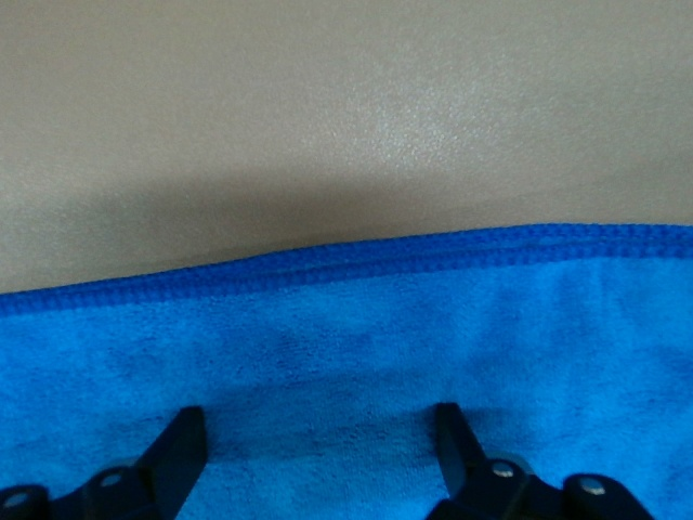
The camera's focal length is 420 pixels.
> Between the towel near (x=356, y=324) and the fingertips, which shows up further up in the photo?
The towel near (x=356, y=324).
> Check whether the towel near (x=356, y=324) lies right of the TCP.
Yes.
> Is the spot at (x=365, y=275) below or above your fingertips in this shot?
Above.
